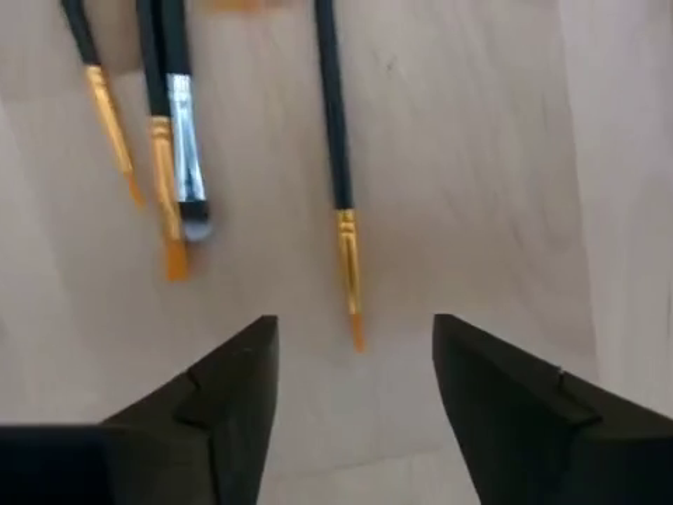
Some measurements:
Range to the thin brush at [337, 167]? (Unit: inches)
4.6 inches

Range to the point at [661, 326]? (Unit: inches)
5.4 inches

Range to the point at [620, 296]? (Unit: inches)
5.3 inches

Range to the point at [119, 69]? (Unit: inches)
4.4 inches

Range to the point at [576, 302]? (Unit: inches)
5.3 inches

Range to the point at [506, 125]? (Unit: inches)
4.8 inches

